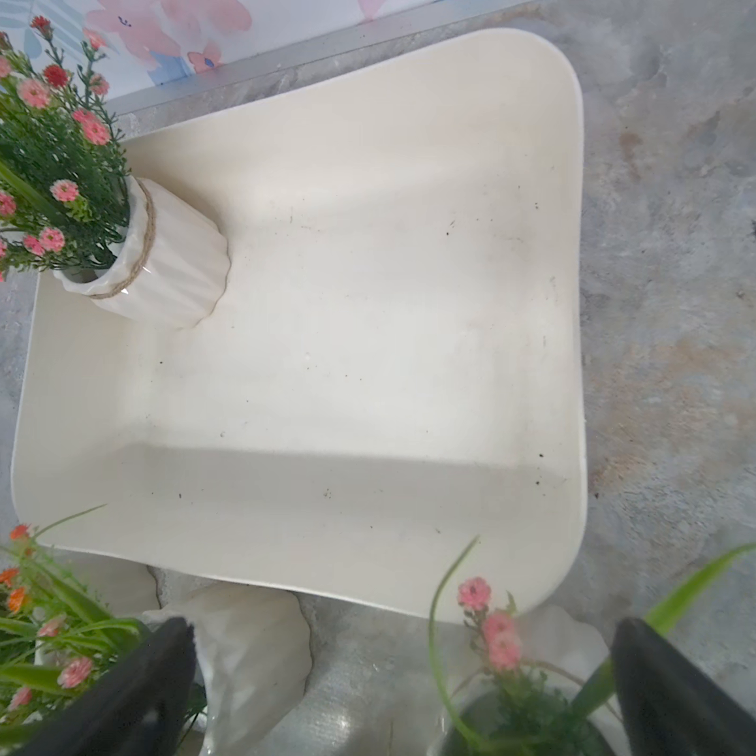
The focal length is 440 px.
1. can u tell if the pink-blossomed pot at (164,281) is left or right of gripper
For the pink-blossomed pot at (164,281), it's left.
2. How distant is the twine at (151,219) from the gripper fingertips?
It measures 28.9 cm.
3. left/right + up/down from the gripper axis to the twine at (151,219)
Move the gripper 16.6 cm to the left and 5.5 cm up.
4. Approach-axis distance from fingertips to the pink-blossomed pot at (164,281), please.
I'd say 23.4 cm.
